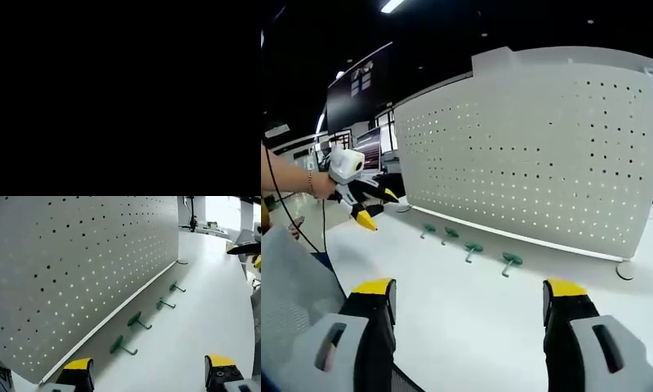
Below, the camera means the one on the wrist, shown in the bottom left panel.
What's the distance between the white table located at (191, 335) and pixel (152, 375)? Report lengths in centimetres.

11.6cm

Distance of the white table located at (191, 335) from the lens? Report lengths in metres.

0.211m

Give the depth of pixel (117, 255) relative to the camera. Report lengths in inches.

10.3in

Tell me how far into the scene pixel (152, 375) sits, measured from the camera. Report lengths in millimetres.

165mm

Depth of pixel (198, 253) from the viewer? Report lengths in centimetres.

63.1cm

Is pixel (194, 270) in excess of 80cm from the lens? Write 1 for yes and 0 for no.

0

